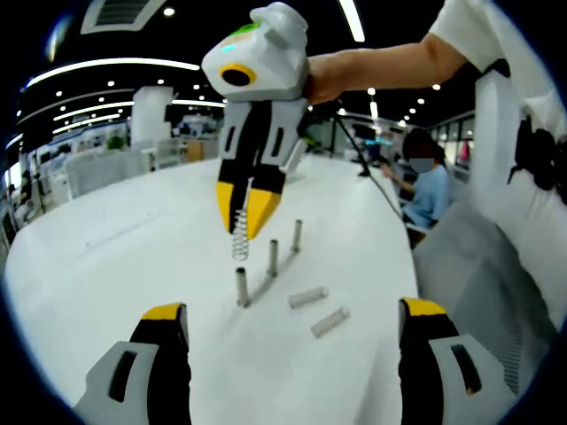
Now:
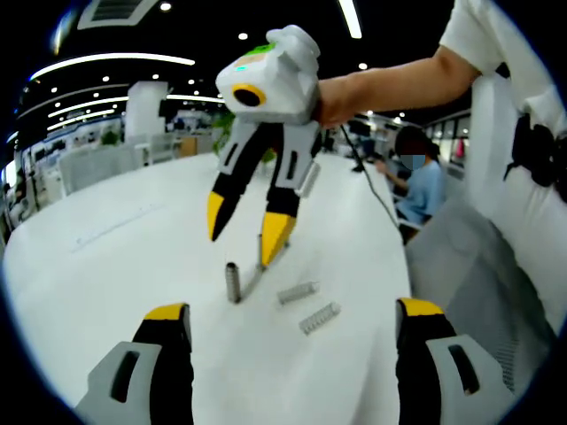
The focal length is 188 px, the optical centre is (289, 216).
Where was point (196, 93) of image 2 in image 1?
[201, 98]
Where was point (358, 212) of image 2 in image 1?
[366, 216]
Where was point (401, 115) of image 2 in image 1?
[406, 118]
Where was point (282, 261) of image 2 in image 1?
[292, 266]
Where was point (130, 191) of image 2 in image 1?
[138, 196]
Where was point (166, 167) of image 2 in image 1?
[173, 172]
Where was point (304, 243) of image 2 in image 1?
[313, 248]
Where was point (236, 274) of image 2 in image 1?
[245, 279]
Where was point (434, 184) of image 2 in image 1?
[440, 188]
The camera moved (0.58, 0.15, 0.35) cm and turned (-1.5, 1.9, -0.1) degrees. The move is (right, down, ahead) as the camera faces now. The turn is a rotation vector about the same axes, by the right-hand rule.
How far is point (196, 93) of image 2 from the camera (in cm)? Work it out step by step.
In image 1: (201, 98)
Lens distortion: too large to triangulate
Estimated depth ~ 439.9 cm
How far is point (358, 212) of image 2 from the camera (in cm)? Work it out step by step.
In image 1: (366, 216)
Lens distortion: small
Corrected for the turn = (366, 216) rotated by (1.5, -1.9, 0.1) degrees = (359, 211)
Parallax in x = 359 - 358 = 1 px, too small to triangulate
Estimated depth ~ 50.7 cm
